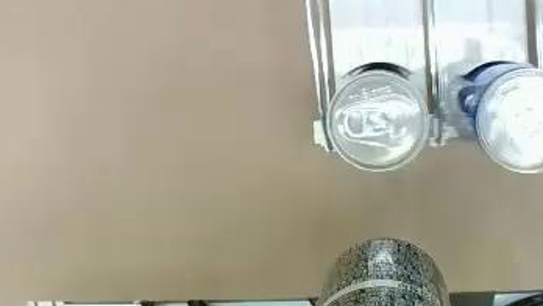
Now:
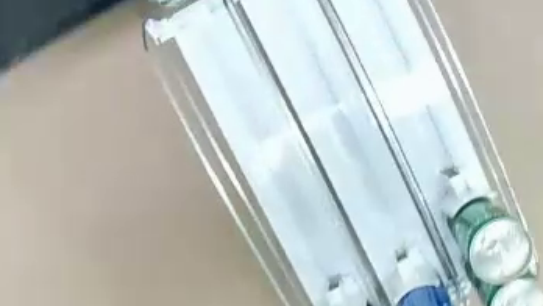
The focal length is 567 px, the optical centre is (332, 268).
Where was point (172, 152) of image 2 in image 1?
out of view
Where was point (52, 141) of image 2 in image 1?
out of view
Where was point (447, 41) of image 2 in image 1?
out of view
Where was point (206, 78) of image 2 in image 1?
out of view
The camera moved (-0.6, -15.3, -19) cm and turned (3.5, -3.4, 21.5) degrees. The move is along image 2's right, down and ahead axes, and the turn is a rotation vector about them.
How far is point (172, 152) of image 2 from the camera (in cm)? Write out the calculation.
Match in image 1: out of view, so can't triangulate
Depth ≈ 53.8 cm
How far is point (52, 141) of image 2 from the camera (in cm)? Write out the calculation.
Match in image 1: out of view, so can't triangulate
Depth ≈ 53.3 cm
